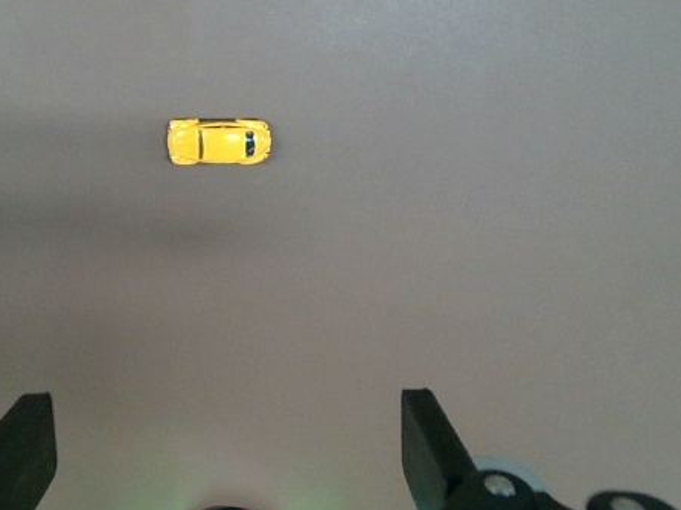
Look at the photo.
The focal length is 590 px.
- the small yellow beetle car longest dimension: 4.2 inches.
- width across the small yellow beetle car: 1.8 inches.
